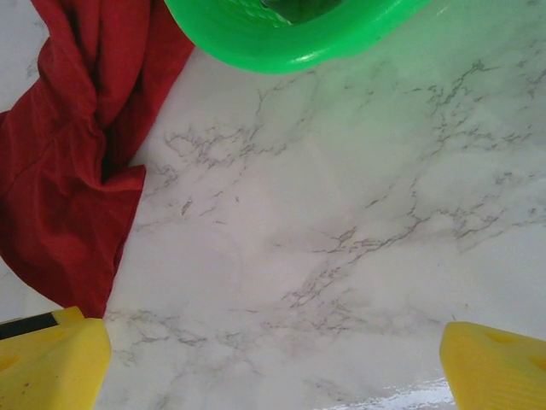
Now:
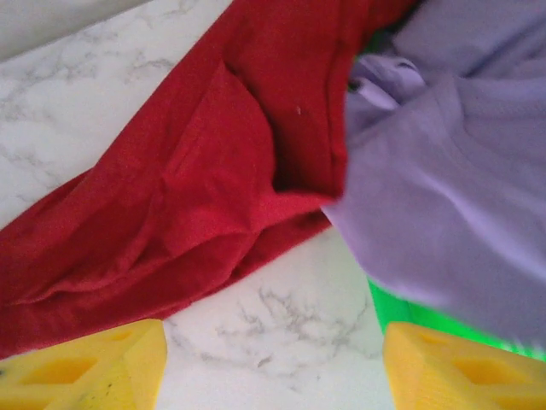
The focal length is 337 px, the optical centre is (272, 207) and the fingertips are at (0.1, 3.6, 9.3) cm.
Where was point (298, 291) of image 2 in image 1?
[196, 120]
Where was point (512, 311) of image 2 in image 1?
out of view
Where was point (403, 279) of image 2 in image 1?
out of view
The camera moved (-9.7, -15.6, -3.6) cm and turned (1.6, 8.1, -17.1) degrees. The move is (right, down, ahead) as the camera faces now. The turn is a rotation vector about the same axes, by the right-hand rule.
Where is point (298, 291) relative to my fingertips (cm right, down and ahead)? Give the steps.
In image 1: (196, 120)
Lens distortion: small
Corrected for the turn = (196, 120) rotated by (-1.6, -8.1, 17.1) degrees = (175, 101)
Shift in y = 101 - 291 = -190 px
Pixels from centre = 101 - 207 = -106 px
Depth = (focal length * move down - pixels from centre * move ahead) / shift = (337 * (-15.6) - (-106) * (-3.6)) / (-190) = (-5257.2 - 381.6) / (-190) = -5638.8 / (-190) = 29.7 cm
Right of the camera = (x - centre x) * depth / focal length = (298 - 272) * 29.7 / 337 = 2.3 cm
Down from the camera = (y - centre y) * depth / focal length = (291 - 207) * 29.7 / 337 = 7.4 cm
From the fingertips = (right, down, depth) - fingertips = (2.3, 7.4, 29.7) - (0.1, 3.6, 9.3) = (2.2, 3.8, 20.4) cm
Between the fingers? no
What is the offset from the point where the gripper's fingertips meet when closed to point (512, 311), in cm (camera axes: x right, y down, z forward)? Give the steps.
In image 1: out of view, so can't triangulate
Depth by eye: about 17.3 cm
Right of the camera: about 12.5 cm
Down from the camera: about 5.4 cm
From the fingertips = (right, down, depth) - fingertips = (12.5, 5.4, 17.3) - (0.1, 3.6, 9.3) = (12.4, 1.8, 8.0) cm
Between the fingers? no
